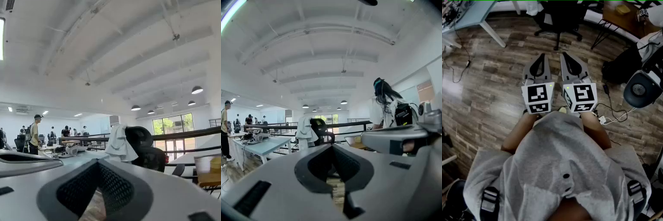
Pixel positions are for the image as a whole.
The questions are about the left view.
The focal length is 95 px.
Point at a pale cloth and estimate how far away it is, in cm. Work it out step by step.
Pixel: (118, 143)
Endpoints: (105, 150), (127, 141)
Span in pixels = sqrt((127 - 105)^2 + (150 - 141)^2) = 24 px
Physical span ≈ 17.2 cm
Depth = focal length * physical span / span in pixels = 95 * 17.2 / 24 = 68.1 cm
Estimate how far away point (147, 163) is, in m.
0.607
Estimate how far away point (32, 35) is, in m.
1.979
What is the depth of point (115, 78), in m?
5.028
